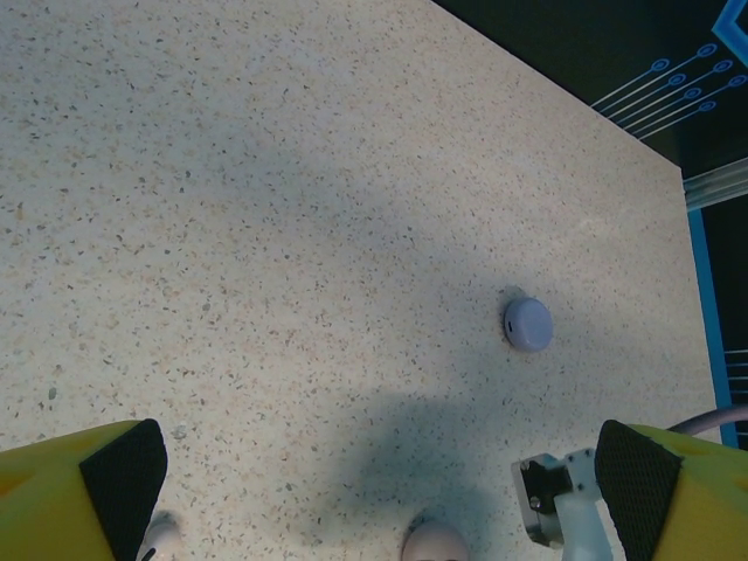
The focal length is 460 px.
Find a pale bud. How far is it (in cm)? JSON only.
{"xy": [158, 537], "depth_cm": 22.4}
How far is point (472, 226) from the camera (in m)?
0.409
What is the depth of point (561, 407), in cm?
41.9
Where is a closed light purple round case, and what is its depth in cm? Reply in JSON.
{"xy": [526, 324], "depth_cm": 38.9}
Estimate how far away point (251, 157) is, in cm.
30.7
